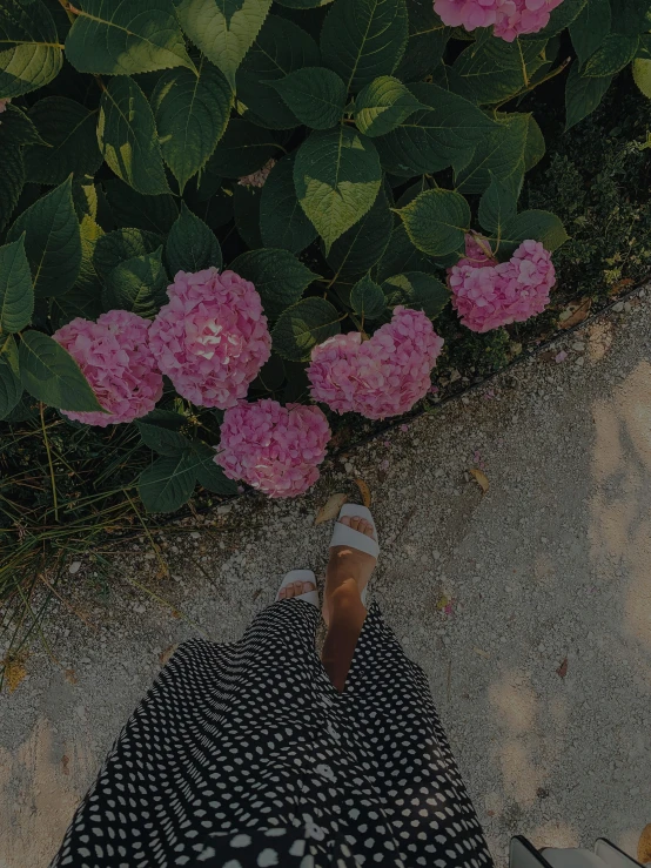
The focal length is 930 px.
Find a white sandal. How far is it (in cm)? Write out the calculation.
Pixel: (355, 536)
Edges: (348, 504), (366, 604)
Apparent size = sqrt((366 - 348)**2 + (604 - 504)**2) = 102 px
True size ~ 19.2 cm
Depth = focal length * true size / apparent size = 930 * 19.2 / 102 = 175.1 cm
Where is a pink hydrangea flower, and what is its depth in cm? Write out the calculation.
Pixel: (210, 337)
Edges: (208, 268), (214, 405)
Apparent size = sqrt((214 - 208)**2 + (405 - 268)**2) = 137 px
True size ~ 17.2 cm
Depth = focal length * true size / apparent size = 930 * 17.2 / 137 = 116.8 cm
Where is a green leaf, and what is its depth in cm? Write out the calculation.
Pixel: (190, 116)
Edges: (180, 190), (201, 58)
Apparent size = sqrt((201 - 180)**2 + (190 - 58)**2) = 134 px
True size ~ 16.6 cm
Depth = focal length * true size / apparent size = 930 * 16.6 / 134 = 115.2 cm
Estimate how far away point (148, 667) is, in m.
1.813
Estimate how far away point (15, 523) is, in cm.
172.6
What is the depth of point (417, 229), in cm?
132.5
